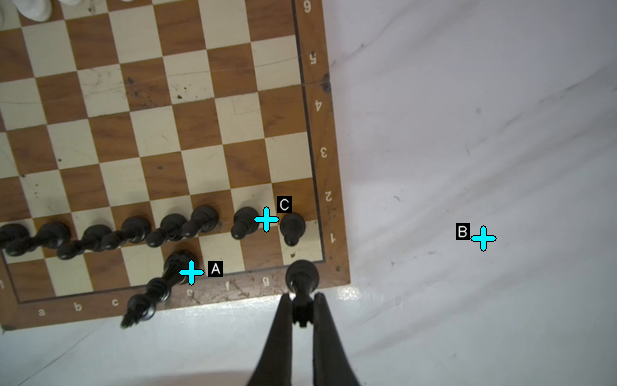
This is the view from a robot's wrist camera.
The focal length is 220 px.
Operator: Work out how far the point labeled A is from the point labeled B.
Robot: Approx. 19.8 cm.
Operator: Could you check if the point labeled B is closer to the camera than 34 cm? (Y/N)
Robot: Y.
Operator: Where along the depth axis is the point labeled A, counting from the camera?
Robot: Approx. 13.3 cm.
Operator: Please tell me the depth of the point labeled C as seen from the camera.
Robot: Approx. 13.5 cm.
